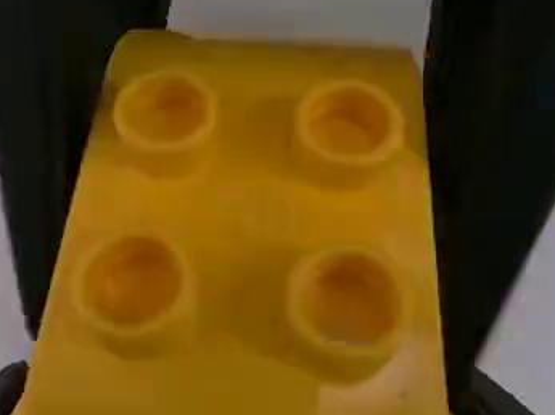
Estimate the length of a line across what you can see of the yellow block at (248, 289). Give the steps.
Physical size ~ 3.3 cm
Edges: (50, 289), (435, 289)
Size in pixels = 435 - 50 = 385 px
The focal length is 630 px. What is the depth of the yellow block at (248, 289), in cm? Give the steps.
Depth = focal length * physical size / size in pixels = 630 * 3.3 / 385 = 5.4 cm
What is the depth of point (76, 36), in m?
0.063
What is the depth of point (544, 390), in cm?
10.5
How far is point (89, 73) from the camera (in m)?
0.068
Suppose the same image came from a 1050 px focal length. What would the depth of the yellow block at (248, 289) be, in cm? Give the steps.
Depth = focal length * physical size / size in pixels = 1050 * 3.3 / 385 = 9.0 cm
